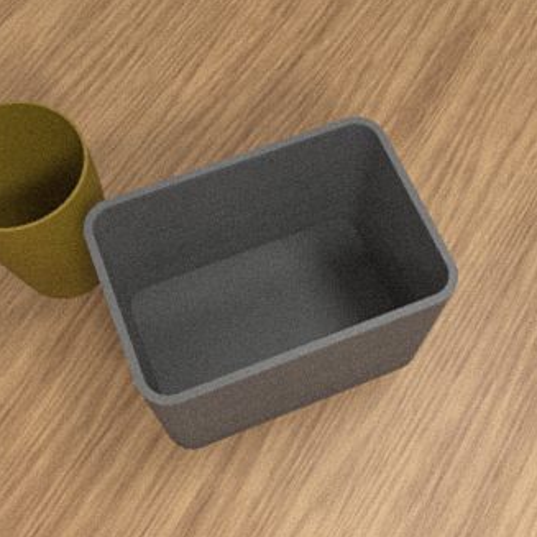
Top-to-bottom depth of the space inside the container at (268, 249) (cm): 12
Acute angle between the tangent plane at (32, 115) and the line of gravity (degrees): 1
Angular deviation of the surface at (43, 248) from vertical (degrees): 2
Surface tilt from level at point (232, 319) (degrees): 0
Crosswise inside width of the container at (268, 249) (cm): 11
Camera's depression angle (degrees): 66
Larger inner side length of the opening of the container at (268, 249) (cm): 17
